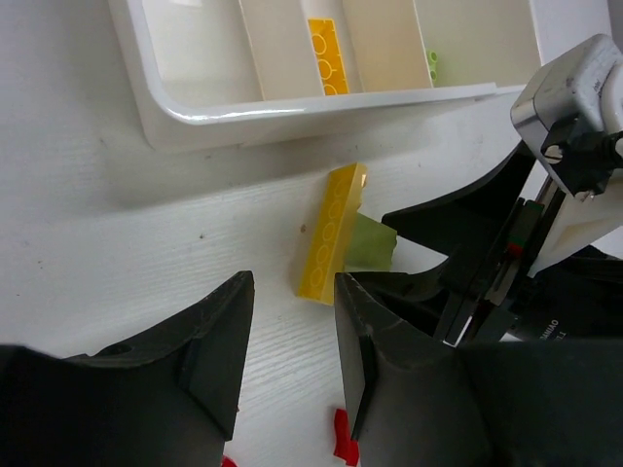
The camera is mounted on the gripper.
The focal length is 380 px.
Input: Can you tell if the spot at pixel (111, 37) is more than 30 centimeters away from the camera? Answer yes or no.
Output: No.
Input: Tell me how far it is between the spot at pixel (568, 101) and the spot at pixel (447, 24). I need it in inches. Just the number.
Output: 8.9
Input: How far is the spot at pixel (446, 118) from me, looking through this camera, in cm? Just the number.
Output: 34.6
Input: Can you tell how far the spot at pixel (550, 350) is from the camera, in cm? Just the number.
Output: 3.3
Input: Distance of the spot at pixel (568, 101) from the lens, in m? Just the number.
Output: 0.117
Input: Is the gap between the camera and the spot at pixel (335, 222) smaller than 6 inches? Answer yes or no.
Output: No.
